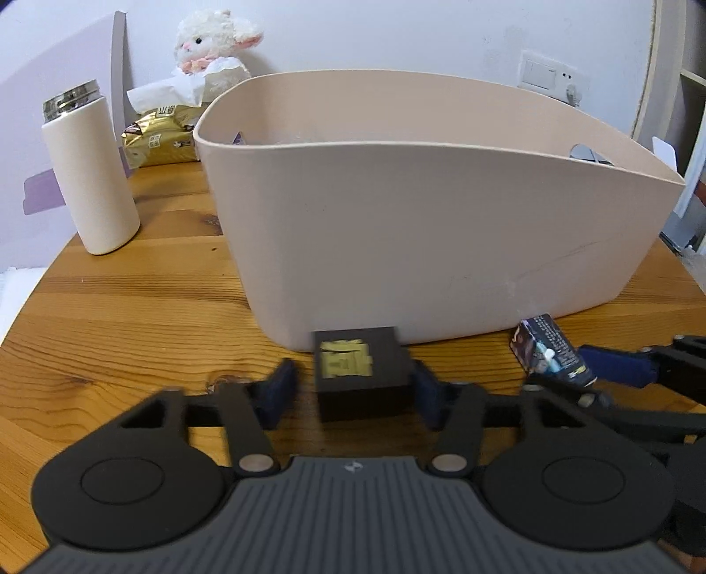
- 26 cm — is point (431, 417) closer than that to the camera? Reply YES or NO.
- YES.
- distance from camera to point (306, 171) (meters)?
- 0.090 m.
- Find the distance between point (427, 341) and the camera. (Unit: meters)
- 0.183 m.
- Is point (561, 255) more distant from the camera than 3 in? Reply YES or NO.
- YES.
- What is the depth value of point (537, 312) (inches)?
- 6.6 in.
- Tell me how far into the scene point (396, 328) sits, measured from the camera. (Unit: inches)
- 6.1 in.
